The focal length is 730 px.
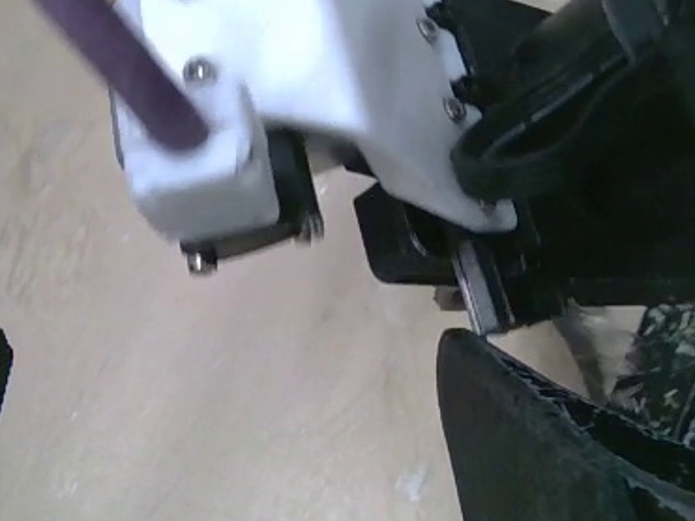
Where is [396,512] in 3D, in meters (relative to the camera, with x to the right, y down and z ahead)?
(0.024, 0.127, 0.379)

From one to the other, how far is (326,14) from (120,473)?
344 mm

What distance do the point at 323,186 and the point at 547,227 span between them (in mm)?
260

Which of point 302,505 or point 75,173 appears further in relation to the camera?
point 75,173

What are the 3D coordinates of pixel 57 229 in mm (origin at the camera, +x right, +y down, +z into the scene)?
(-173, -18, 417)

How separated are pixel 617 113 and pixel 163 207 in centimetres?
8.6

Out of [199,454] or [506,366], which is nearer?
[506,366]

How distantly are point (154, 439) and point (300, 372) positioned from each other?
0.089m

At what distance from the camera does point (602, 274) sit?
0.158m

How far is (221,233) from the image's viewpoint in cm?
11.8

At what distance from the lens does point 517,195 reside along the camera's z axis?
0.144 meters

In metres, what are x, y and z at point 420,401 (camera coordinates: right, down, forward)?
(0.036, 0.072, 0.385)

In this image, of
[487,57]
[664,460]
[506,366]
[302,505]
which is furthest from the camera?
[302,505]

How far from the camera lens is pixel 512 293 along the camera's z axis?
149mm

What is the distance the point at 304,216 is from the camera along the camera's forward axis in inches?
4.74

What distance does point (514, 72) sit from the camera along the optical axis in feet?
0.515

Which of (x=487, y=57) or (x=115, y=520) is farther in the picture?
(x=115, y=520)

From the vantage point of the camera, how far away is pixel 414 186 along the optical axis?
5.21 inches

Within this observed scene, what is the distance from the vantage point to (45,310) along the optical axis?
0.411m

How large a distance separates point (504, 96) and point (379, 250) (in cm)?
4.1

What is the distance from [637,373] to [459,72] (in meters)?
0.276

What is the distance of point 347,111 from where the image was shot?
0.358 feet

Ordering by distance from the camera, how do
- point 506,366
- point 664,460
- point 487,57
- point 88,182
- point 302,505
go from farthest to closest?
1. point 88,182
2. point 302,505
3. point 487,57
4. point 506,366
5. point 664,460
